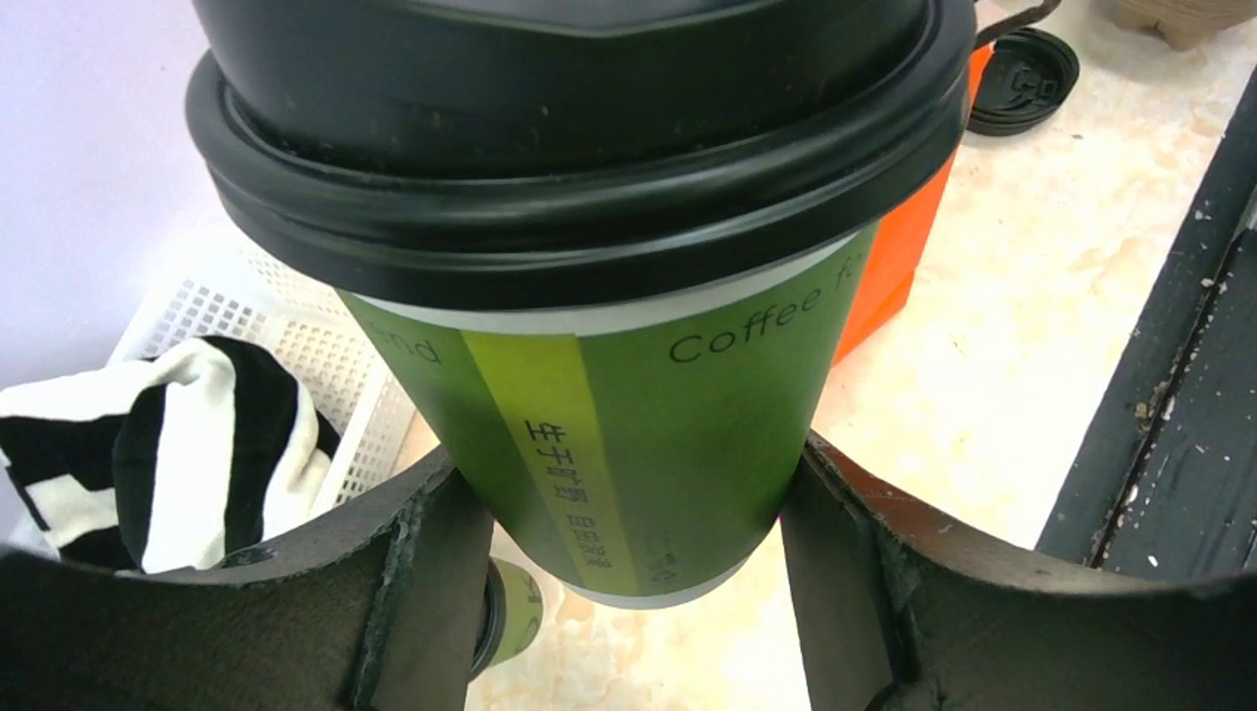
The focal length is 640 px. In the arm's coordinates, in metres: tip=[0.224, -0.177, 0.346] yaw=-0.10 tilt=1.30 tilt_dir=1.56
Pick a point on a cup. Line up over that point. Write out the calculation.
Cup: at (595, 273)
Where the gripper would land: (638, 438)
Error right in the picture ≈ 0.027 m, after correcting for the viewing angle (in raw pixels, the point is left of the landing spot)
Error up in the picture ≈ -0.016 m, after correcting for the viewing angle (in raw pixels, the point is above the landing spot)
Picture right, in the arm's axes = (cos(yaw), sin(yaw)) = (cos(-0.10), sin(-0.10)) = (0.995, -0.100)
Picture up, in the arm's axes = (-sin(yaw), cos(yaw)) = (0.100, 0.995)
Move = error right × picture right + error up × picture up = 0.027 × (0.995, -0.100) + (-0.016) × (0.100, 0.995) = (0.025, -0.019) m
Target = tip + move = (0.224, -0.177) + (0.025, -0.019) = (0.249, -0.196) m
Distance to move = √(0.025² + (-0.019)²) = 0.031 m
Lined up before moving (within 0.02 m)? 0.031 ≥ 0.02, so no
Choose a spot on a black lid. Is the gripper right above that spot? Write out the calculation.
Black lid: at (438, 88)
Where the gripper would land: (638, 438)
Error right in the picture ≈ 0.019 m, after correcting for the viewing angle (in raw pixels, the point is left of the landing spot)
Error up in the picture ≈ -0.007 m, after correcting for the viewing angle (in raw pixels, the point is above the landing spot)
Picture right, in the arm's axes = (cos(yaw), sin(yaw)) = (cos(-0.10), sin(-0.10)) = (0.995, -0.100)
Picture up, in the arm's axes = (-sin(yaw), cos(yaw)) = (0.100, 0.995)
Move = error right × picture right + error up × picture up = 0.019 × (0.995, -0.100) + (-0.007) × (0.100, 0.995) = (0.018, -0.009) m
Target = tip + move = (0.224, -0.177) + (0.018, -0.009) = (0.242, -0.186) m
Distance to move = √(0.018² + (-0.009)²) = 0.02012 m
Lined up (within 0.02 m)? 0.02012 ≥ 0.02, so no
